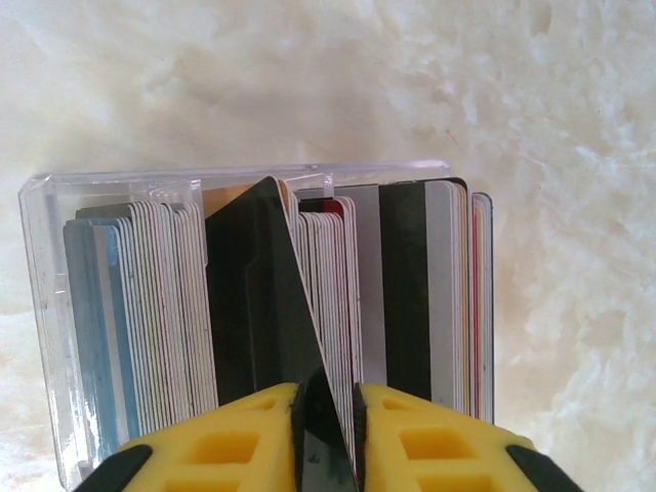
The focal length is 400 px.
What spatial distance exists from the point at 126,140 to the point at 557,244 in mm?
211

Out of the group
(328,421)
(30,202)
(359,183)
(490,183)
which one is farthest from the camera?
(490,183)

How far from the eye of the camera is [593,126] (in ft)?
0.717

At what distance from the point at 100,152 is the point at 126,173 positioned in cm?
1.0

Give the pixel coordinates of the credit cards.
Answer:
(155, 308)

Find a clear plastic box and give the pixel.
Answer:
[41,308]

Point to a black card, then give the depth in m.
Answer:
[255, 297], 0.099 m

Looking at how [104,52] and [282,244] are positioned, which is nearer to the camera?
[282,244]

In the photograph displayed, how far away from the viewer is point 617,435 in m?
0.251

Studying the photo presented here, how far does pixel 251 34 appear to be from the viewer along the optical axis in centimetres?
14.9

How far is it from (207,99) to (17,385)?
117 millimetres

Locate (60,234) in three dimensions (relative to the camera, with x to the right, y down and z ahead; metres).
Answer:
(-0.089, -0.005, 0.133)

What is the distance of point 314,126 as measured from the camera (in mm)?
161

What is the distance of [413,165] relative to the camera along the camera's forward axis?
179 millimetres

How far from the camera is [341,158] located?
0.547 feet

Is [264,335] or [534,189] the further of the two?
[534,189]

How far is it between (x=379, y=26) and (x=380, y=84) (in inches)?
0.94

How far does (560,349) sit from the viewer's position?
0.224 meters

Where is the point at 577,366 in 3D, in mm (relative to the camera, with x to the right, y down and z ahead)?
(144, 67, 231)

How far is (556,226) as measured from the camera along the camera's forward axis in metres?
0.214
